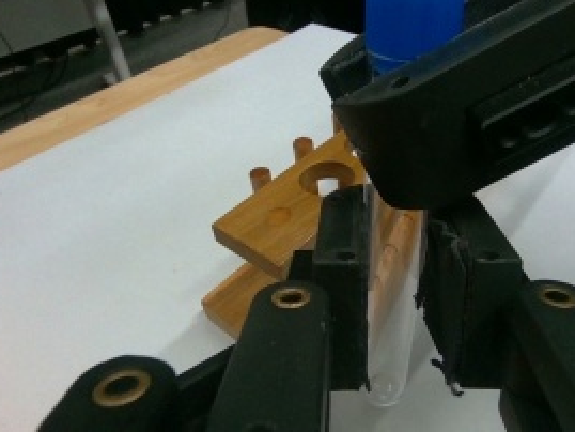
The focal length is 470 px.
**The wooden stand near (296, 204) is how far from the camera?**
Depth: 17.8 cm.

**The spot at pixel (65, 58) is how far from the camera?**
Depth: 205.2 cm.

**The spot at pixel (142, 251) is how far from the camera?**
Depth: 29.3 cm.

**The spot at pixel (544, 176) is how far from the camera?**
Depth: 29.9 cm.

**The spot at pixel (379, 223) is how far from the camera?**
Depth: 8.3 cm.

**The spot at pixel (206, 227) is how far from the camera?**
Depth: 30.2 cm.

